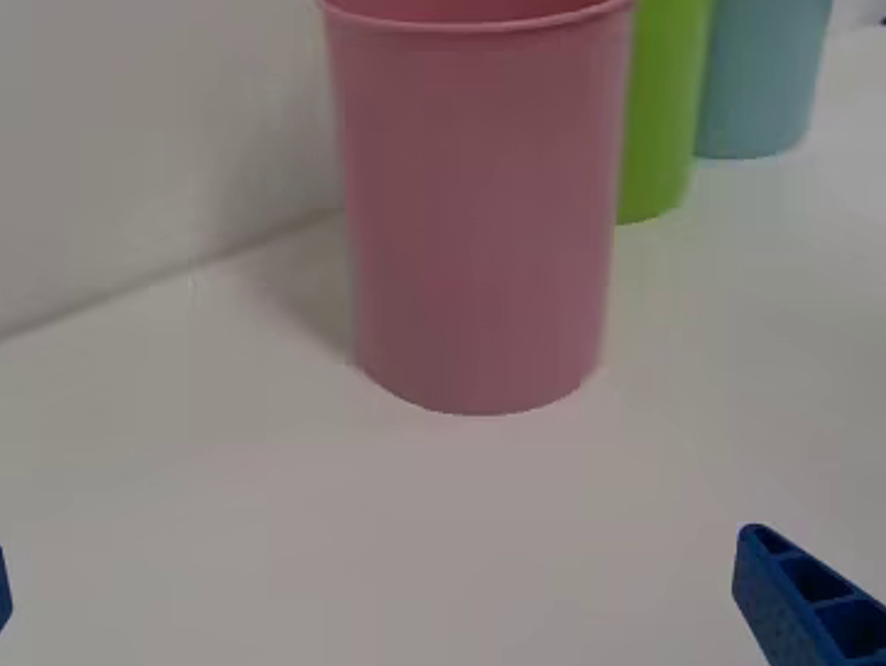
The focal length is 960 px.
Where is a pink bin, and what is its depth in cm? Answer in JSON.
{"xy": [480, 130], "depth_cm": 45.2}
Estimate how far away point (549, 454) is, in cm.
51.3
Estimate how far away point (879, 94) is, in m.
0.90
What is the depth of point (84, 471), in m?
0.53
